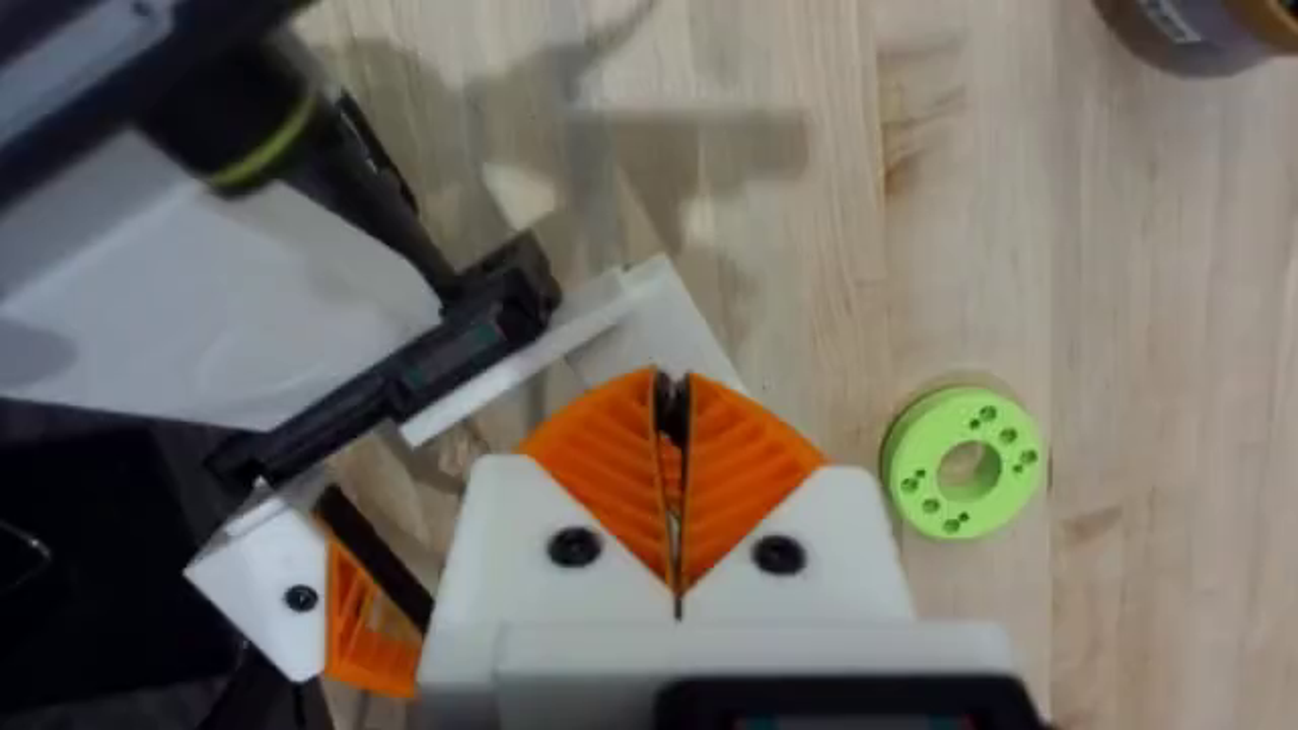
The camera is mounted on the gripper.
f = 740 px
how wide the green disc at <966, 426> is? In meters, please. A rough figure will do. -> 0.09 meters.
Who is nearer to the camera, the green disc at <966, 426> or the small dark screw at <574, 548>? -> The small dark screw.
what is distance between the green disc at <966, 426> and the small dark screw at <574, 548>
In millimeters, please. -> 332 millimeters.
